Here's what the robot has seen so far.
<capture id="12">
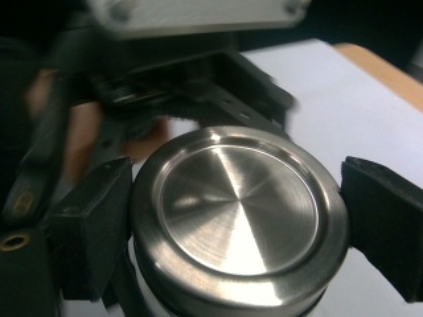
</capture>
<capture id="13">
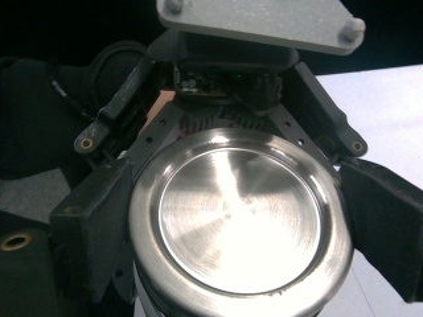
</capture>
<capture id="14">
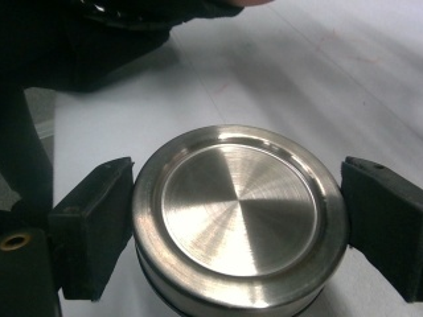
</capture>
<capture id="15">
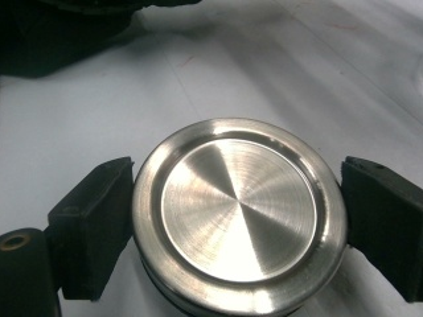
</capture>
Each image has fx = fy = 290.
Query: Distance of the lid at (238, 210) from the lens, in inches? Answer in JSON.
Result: {"value_in": 3}
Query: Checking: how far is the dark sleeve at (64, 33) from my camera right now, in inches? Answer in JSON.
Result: {"value_in": 7}
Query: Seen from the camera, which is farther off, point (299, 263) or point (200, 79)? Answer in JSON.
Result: {"value": "point (200, 79)"}
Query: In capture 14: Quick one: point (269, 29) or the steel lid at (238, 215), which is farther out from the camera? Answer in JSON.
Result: {"value": "point (269, 29)"}
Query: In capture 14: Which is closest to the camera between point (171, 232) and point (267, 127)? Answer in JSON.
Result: {"value": "point (171, 232)"}
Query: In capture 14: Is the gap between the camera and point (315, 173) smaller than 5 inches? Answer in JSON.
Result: {"value": true}
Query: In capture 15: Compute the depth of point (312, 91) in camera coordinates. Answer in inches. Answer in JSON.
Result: {"value_in": 6}
